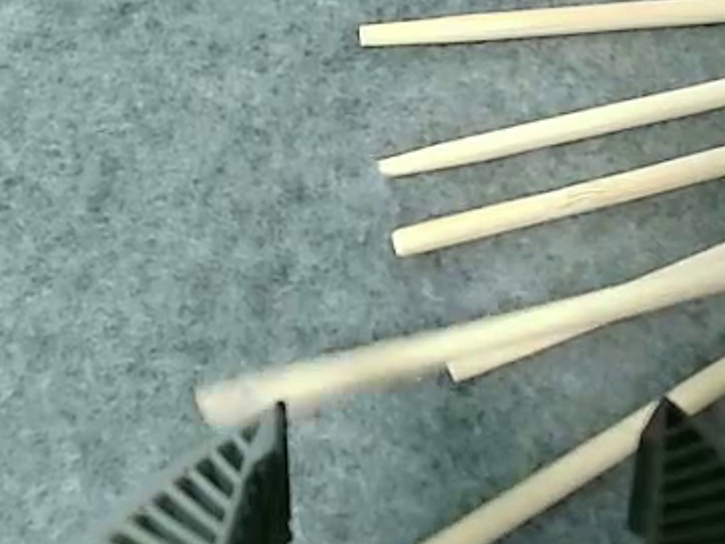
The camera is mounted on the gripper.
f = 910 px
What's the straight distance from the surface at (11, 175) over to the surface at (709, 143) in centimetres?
approximately 12.5 centimeters
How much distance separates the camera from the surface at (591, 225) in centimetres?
approximately 16.0 centimeters
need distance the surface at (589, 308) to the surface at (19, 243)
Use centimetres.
approximately 10.0 centimeters
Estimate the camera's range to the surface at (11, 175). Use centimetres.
approximately 16.5 centimeters
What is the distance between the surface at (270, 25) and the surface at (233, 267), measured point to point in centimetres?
approximately 4.7 centimeters
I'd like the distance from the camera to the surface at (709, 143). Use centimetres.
approximately 16.3 centimeters
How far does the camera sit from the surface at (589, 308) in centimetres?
approximately 15.6 centimeters
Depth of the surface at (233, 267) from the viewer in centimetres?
approximately 15.9 centimeters
